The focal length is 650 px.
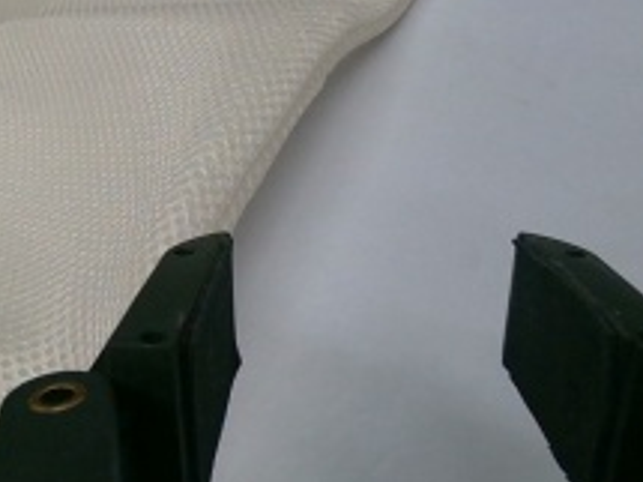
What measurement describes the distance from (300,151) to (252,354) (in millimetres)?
88

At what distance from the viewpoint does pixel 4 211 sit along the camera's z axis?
0.799 feet

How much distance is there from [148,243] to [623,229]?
0.156 m

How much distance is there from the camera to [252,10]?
0.899ft

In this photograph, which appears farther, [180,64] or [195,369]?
[180,64]

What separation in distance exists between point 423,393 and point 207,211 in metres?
0.090

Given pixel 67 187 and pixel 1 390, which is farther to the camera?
pixel 67 187

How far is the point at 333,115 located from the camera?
0.262 meters

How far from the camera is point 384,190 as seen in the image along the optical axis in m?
0.234

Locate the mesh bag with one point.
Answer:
[58,139]

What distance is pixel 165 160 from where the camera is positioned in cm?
23.8

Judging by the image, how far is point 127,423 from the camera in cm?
7.4

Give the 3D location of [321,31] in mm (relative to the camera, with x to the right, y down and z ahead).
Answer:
(0, -81, 255)

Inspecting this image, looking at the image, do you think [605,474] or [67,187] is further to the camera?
[67,187]

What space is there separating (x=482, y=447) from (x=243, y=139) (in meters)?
0.128

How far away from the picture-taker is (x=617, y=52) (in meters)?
0.271

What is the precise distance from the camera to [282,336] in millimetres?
199

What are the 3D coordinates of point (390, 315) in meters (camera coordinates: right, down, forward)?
(0.021, 0.023, 0.201)
